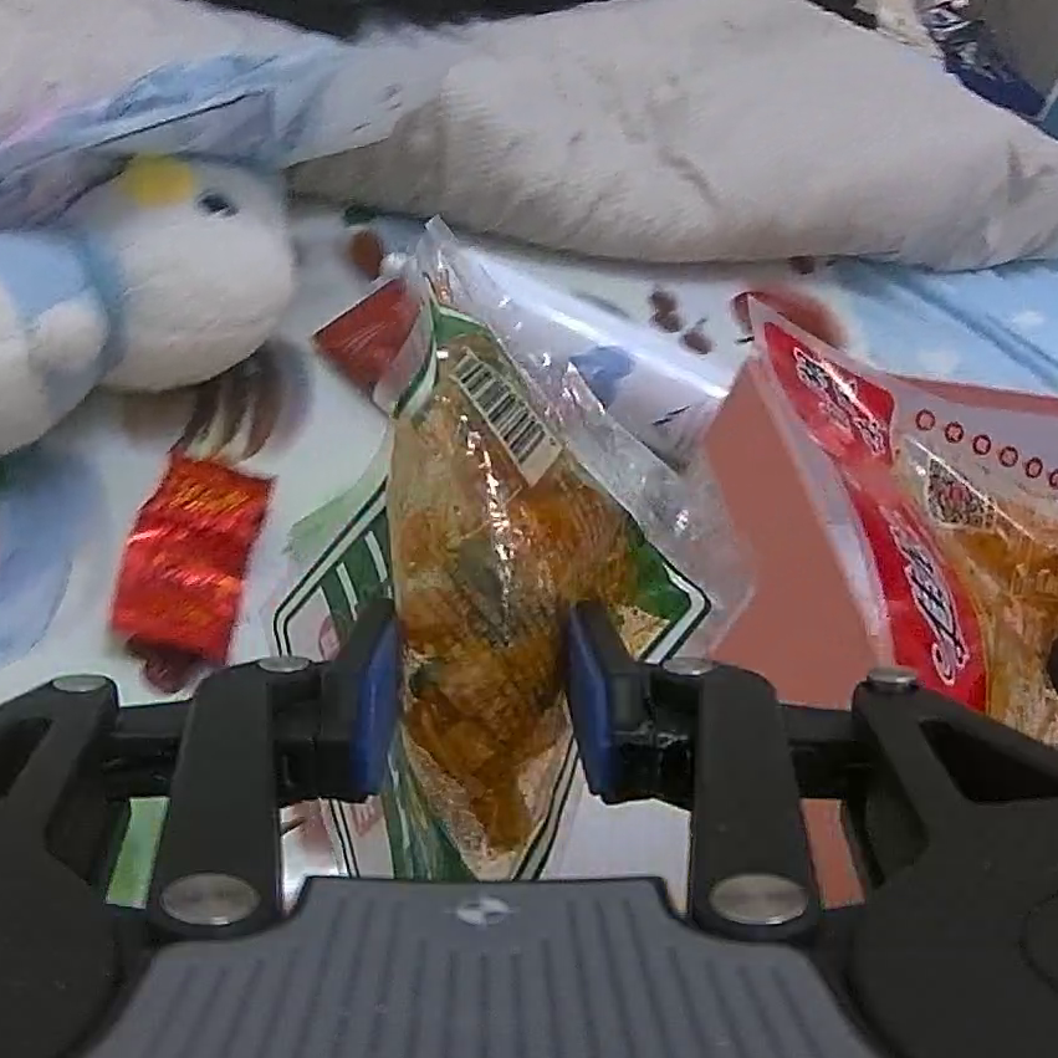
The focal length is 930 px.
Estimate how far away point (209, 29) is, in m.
0.595
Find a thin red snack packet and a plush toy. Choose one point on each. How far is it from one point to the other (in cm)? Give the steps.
Thin red snack packet: pixel (188, 548), depth ≈ 39.5 cm
Plush toy: pixel (167, 274), depth ≈ 41.0 cm
Difference across the image ≈ 12.5 cm
Depth difference = 41.0 − 39.5 = 1.5 cm
Total distance = √(difference across the image² + depth difference²) = √(12.5² + 1.5²) = 12.6 cm
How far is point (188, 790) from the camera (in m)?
0.075
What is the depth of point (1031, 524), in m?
0.198
